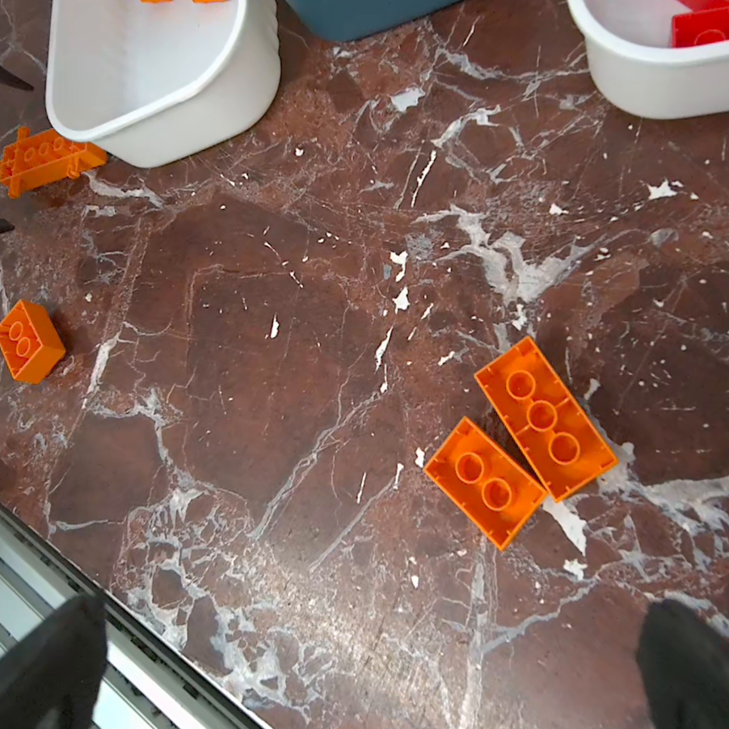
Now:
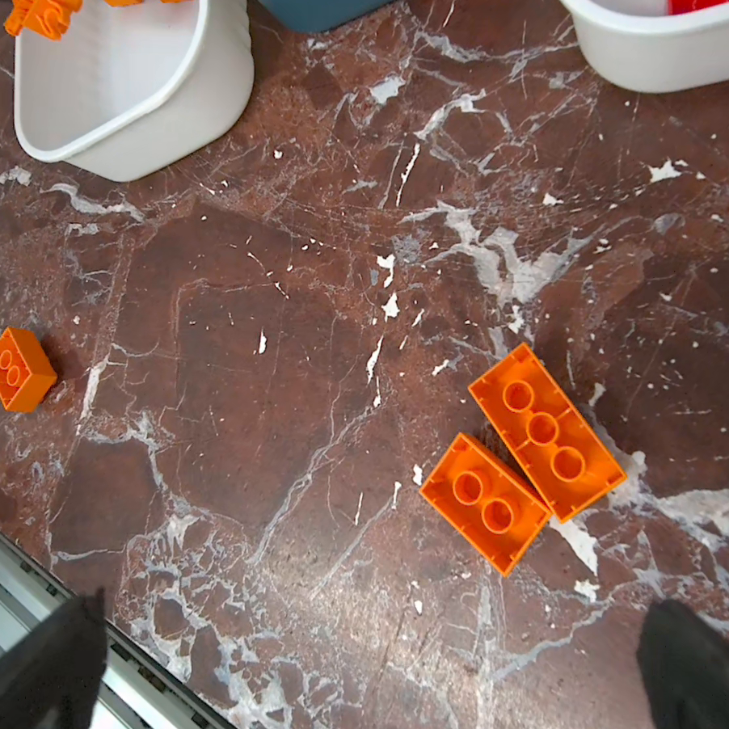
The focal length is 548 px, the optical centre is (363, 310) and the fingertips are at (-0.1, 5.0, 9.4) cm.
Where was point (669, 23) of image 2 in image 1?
[673, 54]
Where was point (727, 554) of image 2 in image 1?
[705, 538]
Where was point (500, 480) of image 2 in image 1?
[500, 461]
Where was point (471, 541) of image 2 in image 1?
[470, 518]
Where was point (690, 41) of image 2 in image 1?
[691, 73]
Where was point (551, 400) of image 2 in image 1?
[550, 390]
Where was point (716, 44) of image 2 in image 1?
[713, 77]
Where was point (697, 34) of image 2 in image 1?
[697, 67]
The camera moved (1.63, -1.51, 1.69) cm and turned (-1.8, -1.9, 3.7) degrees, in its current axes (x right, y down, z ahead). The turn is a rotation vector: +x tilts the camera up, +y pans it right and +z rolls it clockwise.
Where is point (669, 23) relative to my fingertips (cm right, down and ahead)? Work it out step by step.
In image 1: (673, 54)
Lens distortion: small
Without the rotation = (673, 54) rotated by (1.8, 1.9, -3.7) degrees = (684, 7)
Disparity in y = 7 - 23 = -16 px
Pixels from centre = 7 - 310 = -303 px
Depth = (focal length * move down - pixels from centre * move ahead) / disparity = (548 * (-1.51) - (-303) * 1.69) / (-16) = (-827.48 - (-512.07)) / (-16) = -315.41 / (-16) = 19.7 cm
Right of the camera ≈ 11.0 cm
Down from the camera ≈ -9.7 cm
Offset = (right, down, depth) - fingertips = (11.0, -9.7, 19.7) - (-0.1, 5.0, 9.4) = (11.1, -14.7, 10.3) cm
Would the fingertips close on that exact spot? no
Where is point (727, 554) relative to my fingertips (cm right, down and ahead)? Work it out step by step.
In image 1: (705, 538)
Lens distortion: small
Without the rotation = (705, 538) rotated by (1.8, 1.9, -3.7) degrees = (740, 500)
Disparity in y = 500 - 554 = -54 px
Pixels from centre = 500 - 310 = 190 px
Depth = (focal length * move down - pixels from centre * move ahead) / disparity = (548 * (-1.51) - 190 * 1.69) / (-54) = (-827.48 - 321.1) / (-54) = -1148.58 / (-54) = 21.3 cm
Right of the camera ≈ 14.2 cm
Down from the camera ≈ 8.9 cm
Offset = (right, down, depth) - fingertips = (14.2, 8.9, 21.3) - (-0.1, 5.0, 9.4) = (14.3, 3.9, 11.9) cm
Would the fingertips close on that exact spot? no
